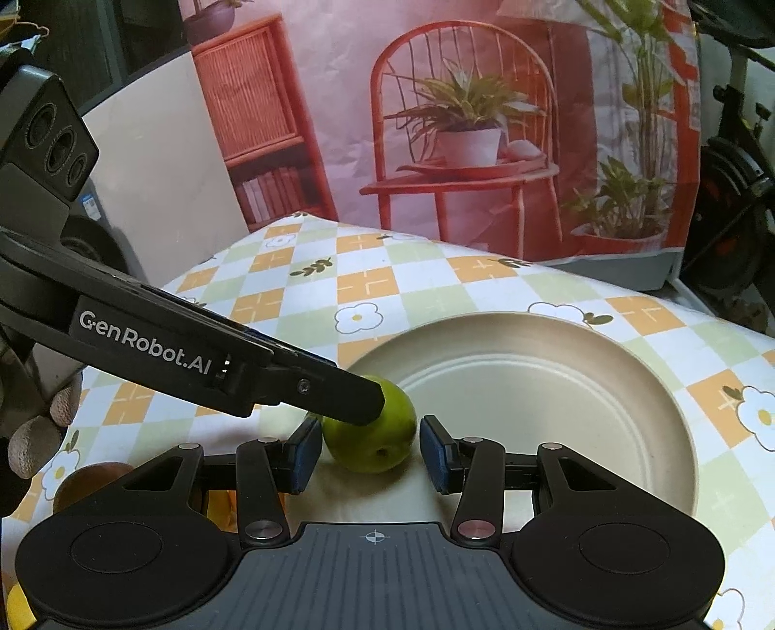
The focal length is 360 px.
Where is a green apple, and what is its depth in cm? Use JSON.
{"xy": [375, 447], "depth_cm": 14.9}
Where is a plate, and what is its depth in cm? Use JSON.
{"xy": [523, 381], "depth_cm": 19.5}
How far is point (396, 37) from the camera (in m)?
0.522
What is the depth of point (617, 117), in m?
0.582
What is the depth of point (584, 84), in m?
0.548
